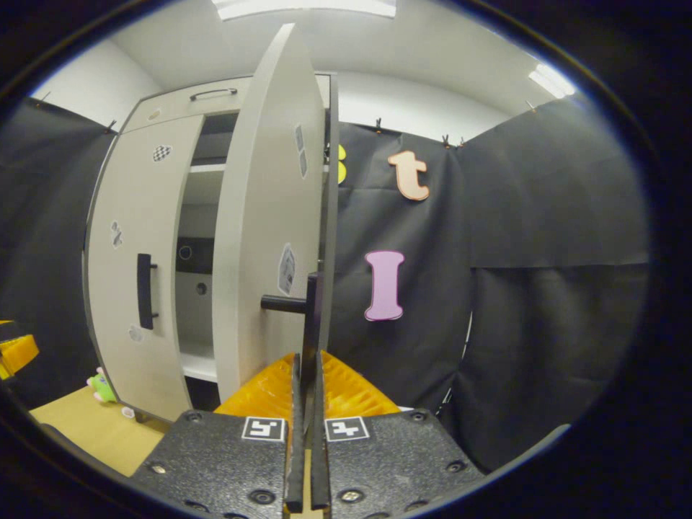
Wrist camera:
Looking at this photo, what's the depth of point (462, 161)?
=> 1005 mm
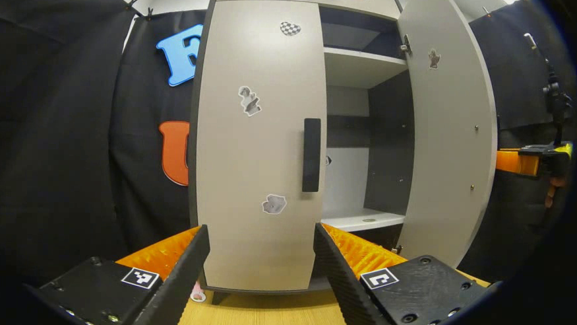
Looking at this photo, what's the depth of point (350, 271)?
=> 87 mm
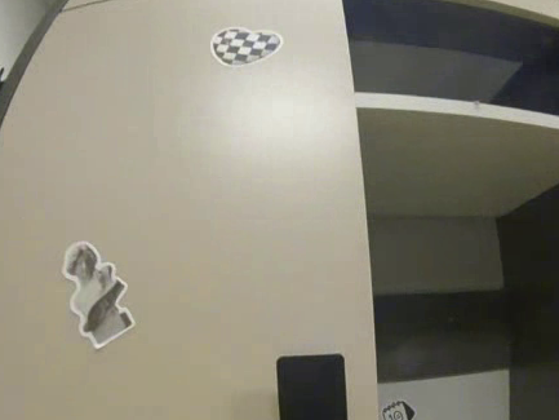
Looking at this photo, what's the depth of point (391, 43)?
=> 386 mm
